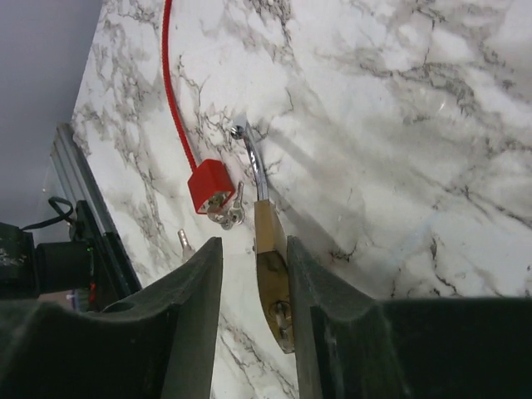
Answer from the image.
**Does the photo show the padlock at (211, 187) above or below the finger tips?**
The padlock at (211, 187) appears above the finger tips in the photo.

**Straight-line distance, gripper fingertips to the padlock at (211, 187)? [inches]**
Distance is 4.1 in.

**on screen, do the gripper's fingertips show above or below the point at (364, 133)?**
In the image, the gripper's fingertips are below the point at (364, 133).

